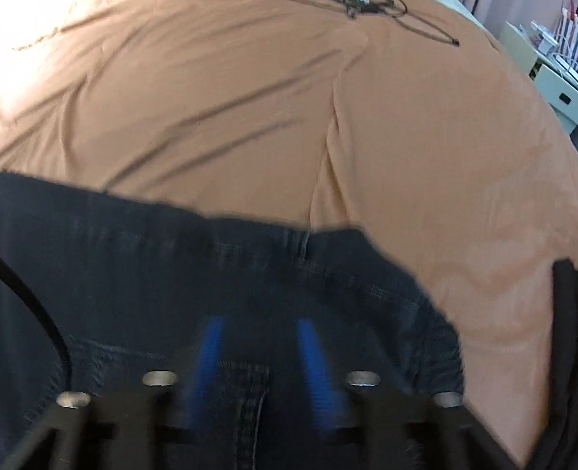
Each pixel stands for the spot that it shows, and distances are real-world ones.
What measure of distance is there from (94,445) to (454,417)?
0.089 meters

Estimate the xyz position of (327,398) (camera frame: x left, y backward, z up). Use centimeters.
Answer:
(-1.1, -7.1, -4.3)

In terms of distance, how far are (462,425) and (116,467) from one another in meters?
0.077

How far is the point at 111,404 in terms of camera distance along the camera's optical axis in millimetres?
57

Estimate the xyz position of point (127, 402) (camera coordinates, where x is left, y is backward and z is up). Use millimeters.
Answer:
(40, -59, -42)

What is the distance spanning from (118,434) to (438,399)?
0.081 meters

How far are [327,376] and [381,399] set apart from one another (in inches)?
0.70

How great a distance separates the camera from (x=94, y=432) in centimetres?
4.9

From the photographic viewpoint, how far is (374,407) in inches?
2.55

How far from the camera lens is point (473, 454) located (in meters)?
0.046

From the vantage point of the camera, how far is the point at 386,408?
0.213ft

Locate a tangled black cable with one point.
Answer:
(363, 1)

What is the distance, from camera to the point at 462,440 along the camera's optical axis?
4.9 cm

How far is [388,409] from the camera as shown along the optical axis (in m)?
0.064

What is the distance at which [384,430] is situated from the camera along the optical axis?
56mm
